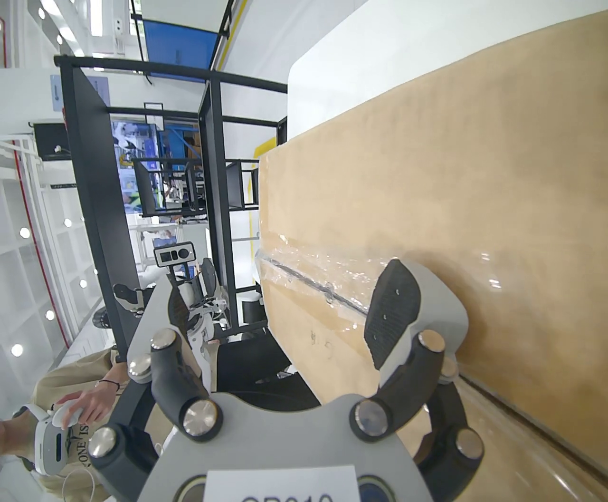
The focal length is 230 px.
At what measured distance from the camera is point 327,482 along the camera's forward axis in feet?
0.158

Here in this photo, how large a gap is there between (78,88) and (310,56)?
1.752 feet

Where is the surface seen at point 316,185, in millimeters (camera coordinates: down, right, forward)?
(-51, 15, 188)

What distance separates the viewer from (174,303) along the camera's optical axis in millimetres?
95

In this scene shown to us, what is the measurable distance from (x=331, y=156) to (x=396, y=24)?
252 millimetres

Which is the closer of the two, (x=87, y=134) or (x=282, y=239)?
(x=282, y=239)

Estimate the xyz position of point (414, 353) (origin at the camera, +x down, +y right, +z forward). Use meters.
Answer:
(0.031, 0.035, 0.068)

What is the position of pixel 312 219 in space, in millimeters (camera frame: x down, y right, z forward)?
(-25, 12, 201)

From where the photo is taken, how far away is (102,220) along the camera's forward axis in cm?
57.8

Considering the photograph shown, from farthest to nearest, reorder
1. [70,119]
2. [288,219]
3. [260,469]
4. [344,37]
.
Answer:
[70,119]
[344,37]
[288,219]
[260,469]

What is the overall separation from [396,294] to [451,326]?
0.022 m

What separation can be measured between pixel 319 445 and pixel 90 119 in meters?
0.836

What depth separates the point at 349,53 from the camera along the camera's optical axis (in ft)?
1.114

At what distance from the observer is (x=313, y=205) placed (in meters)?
0.196

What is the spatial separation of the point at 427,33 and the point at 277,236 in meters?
0.285

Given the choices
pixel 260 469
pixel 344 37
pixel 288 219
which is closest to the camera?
pixel 260 469

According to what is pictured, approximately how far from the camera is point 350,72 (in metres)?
0.346

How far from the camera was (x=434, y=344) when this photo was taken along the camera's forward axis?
69 mm

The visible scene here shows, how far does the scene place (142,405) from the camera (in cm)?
7.0

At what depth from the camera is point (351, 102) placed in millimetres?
357

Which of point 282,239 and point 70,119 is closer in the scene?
point 282,239

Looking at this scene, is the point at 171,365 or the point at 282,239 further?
the point at 282,239

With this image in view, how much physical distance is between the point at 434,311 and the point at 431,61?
297mm
